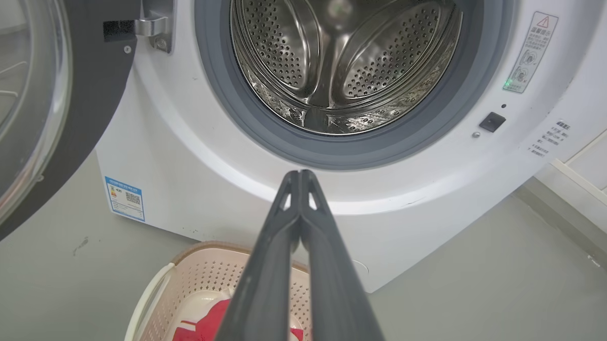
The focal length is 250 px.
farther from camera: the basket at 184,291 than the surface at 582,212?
no
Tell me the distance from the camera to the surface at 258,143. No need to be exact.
15 inches
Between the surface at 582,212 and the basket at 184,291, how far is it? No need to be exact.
85 inches
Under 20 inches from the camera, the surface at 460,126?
yes
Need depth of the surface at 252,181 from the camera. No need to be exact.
17 inches
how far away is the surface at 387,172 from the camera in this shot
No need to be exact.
15 inches
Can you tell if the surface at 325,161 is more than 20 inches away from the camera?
no
